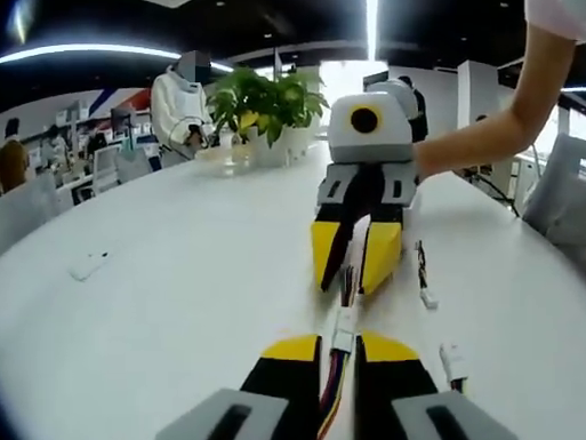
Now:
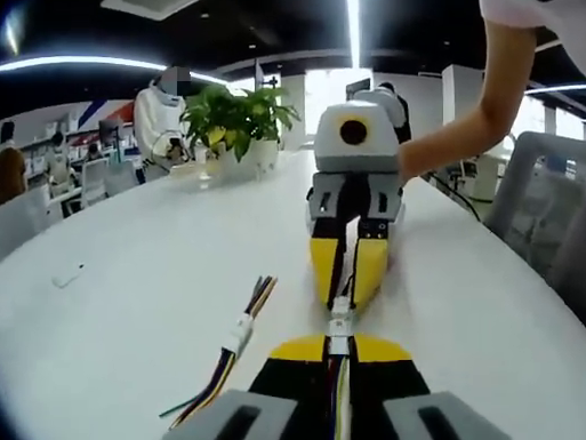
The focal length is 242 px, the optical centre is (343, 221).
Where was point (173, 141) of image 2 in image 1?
[191, 127]
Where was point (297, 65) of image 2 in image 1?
[313, 56]
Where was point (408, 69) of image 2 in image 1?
[424, 63]
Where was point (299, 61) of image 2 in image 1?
[315, 51]
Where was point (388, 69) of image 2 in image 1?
[405, 62]
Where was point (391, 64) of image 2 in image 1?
[407, 58]
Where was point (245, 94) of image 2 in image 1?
[276, 79]
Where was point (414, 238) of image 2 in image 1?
[469, 229]
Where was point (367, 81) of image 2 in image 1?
[385, 74]
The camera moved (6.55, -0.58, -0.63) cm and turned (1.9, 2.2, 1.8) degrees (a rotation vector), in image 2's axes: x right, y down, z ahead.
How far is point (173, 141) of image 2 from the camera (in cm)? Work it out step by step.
Match in image 1: (191, 127)
Lens distortion: too large to triangulate
Depth ≈ 104.5 cm
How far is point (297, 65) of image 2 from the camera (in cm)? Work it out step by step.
Match in image 1: (313, 56)
Lens distortion: too large to triangulate
Depth ≈ 454.0 cm
